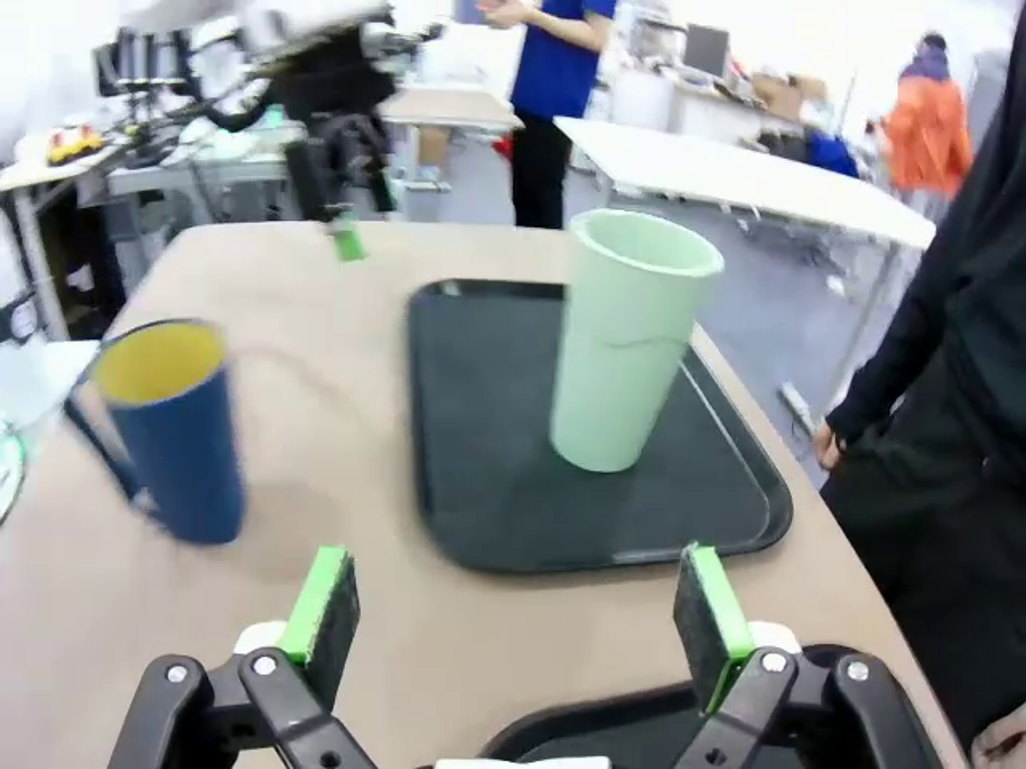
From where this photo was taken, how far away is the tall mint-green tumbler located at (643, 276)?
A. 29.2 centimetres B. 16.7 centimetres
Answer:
A.
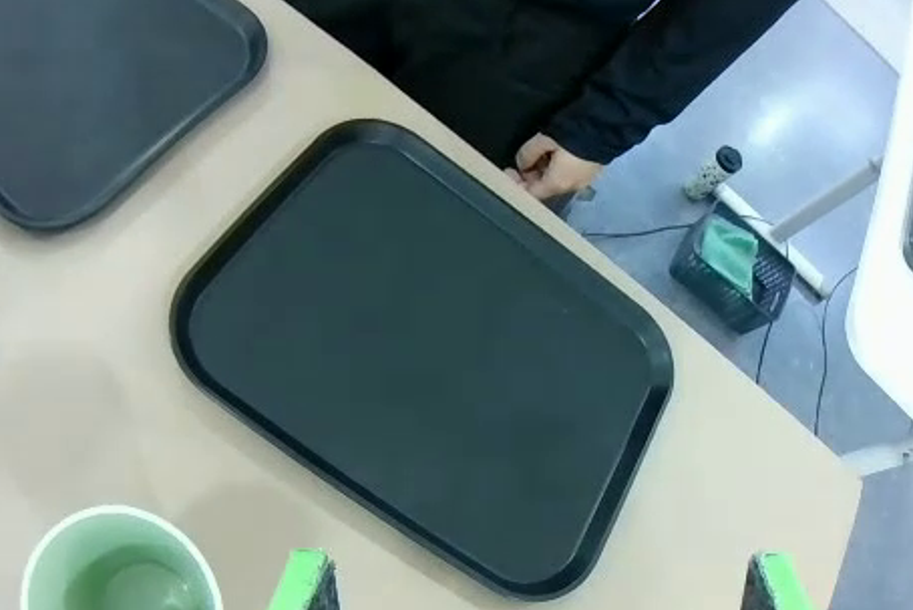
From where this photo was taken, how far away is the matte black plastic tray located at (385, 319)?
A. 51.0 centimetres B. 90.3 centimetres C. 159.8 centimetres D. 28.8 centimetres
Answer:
A.
